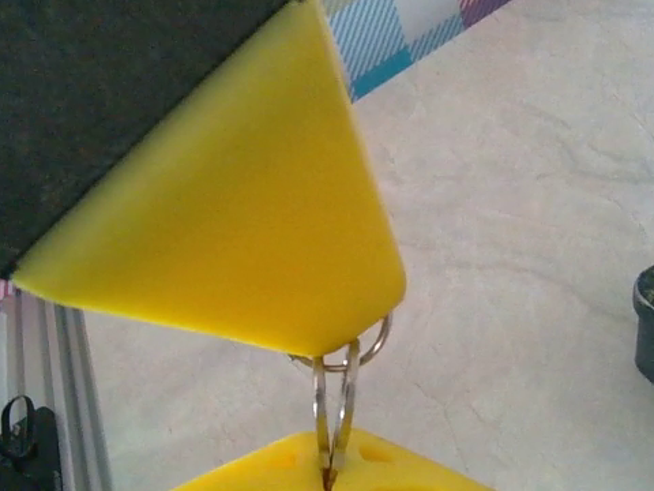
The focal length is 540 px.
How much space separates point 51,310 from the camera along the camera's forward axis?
1.896 feet

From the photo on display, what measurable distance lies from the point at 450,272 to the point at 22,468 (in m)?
0.379

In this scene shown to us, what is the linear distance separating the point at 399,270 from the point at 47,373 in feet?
1.776

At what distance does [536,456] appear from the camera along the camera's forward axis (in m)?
0.304

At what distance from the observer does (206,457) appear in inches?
15.07

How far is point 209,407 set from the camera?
412 millimetres

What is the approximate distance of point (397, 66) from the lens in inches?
27.92

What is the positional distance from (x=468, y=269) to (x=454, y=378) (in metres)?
0.092

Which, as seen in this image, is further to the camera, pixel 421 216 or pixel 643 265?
pixel 421 216

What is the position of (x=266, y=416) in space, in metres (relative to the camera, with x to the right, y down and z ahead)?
(-0.044, 0.125, 0.387)

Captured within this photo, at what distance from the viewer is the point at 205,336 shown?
1.527 feet

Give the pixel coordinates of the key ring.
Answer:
(337, 386)

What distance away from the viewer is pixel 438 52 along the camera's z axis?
0.634m

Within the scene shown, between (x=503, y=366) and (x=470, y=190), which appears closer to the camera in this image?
(x=503, y=366)

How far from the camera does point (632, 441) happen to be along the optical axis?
0.291m

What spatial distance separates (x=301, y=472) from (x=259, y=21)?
0.193 feet

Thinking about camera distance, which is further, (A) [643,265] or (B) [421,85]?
(B) [421,85]

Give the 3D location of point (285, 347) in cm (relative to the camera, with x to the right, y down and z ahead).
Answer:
(-0.5, 1.2, 6.2)
